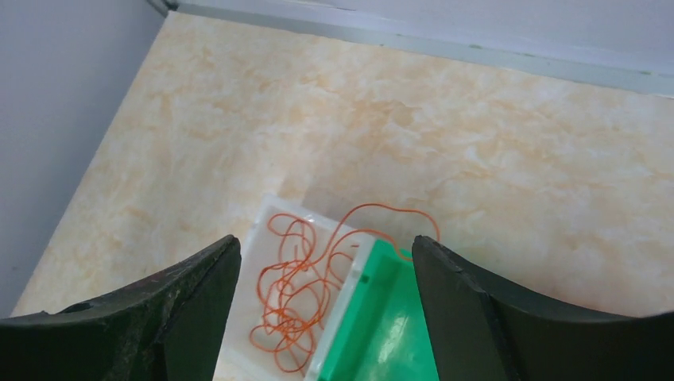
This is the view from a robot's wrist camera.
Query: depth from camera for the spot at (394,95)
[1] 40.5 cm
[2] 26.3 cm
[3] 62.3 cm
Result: 1
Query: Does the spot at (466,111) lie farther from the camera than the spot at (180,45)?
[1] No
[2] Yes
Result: 1
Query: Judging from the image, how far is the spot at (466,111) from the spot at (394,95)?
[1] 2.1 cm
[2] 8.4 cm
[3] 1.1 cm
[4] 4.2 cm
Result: 2
